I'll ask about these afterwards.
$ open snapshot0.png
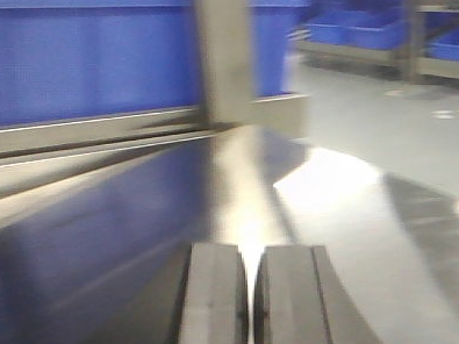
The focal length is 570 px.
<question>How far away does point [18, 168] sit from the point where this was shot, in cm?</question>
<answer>64.3 centimetres</answer>
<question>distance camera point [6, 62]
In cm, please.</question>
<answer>65.9 centimetres</answer>
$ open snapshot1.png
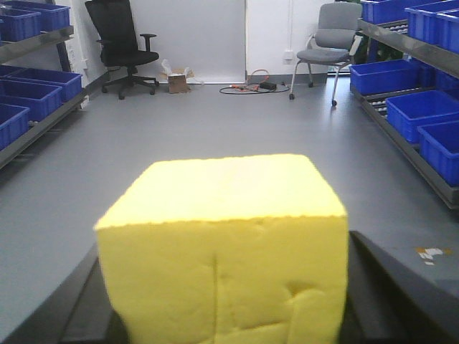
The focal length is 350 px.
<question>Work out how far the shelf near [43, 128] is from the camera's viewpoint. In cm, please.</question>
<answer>258.9 centimetres</answer>
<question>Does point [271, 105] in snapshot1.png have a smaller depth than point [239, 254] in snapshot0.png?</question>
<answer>No</answer>
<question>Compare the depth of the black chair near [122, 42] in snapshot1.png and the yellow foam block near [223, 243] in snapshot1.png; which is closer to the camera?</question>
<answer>The yellow foam block</answer>
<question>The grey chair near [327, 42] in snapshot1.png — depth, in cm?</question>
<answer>356.6 centimetres</answer>
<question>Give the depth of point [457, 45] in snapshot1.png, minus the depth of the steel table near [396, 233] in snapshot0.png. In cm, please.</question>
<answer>108.1 centimetres</answer>
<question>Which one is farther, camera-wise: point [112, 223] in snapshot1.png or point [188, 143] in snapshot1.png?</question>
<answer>Point [188, 143] in snapshot1.png</answer>
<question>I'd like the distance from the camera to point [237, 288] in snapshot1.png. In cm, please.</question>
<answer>7.9 centimetres</answer>
